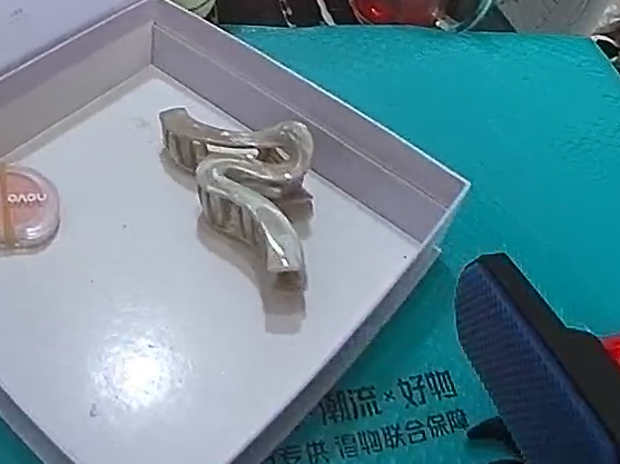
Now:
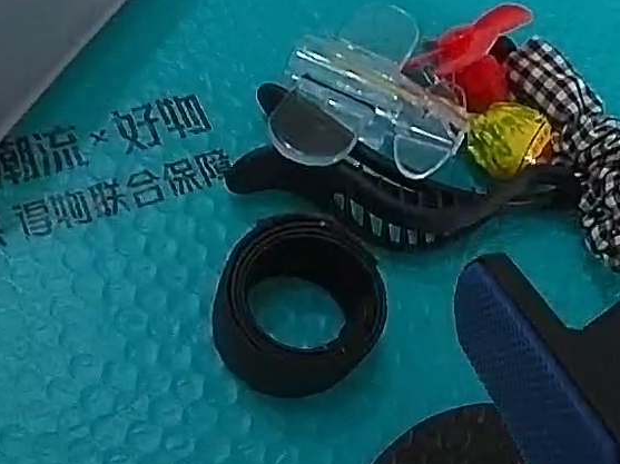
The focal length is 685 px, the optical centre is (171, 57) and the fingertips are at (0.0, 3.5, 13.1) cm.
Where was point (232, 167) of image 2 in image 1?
[472, 426]
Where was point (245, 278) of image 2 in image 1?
out of view
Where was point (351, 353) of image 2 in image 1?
out of view
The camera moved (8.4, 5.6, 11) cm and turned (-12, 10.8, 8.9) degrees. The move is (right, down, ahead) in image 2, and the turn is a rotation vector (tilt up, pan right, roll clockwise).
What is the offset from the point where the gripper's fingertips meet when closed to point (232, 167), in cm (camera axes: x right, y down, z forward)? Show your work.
Match in image 1: (472, 426)
Lens distortion: too large to triangulate
Estimated depth: about 18.7 cm
Right of the camera = (x - centre x) * depth / focal length = (232 - 171) * 18.7 / 685 = 1.7 cm
Down from the camera = (y - centre y) * depth / focal length = (167 - 57) * 18.7 / 685 = 3.0 cm
Offset = (right, down, depth) - fingertips = (1.7, 3.0, 18.7) - (0.0, 3.5, 13.1) = (1.7, -0.5, 5.6) cm
Would closing now pinch that exact spot? no
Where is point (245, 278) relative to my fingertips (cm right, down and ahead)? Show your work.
Match in image 1: out of view, so can't triangulate
Estimated depth: about 15.4 cm
Right of the camera: about 1.7 cm
Down from the camera: about 5.2 cm
Offset = (right, down, depth) - fingertips = (1.7, 5.2, 15.4) - (0.0, 3.5, 13.1) = (1.7, 1.7, 2.3) cm
Would closing now pinch that exact spot? no
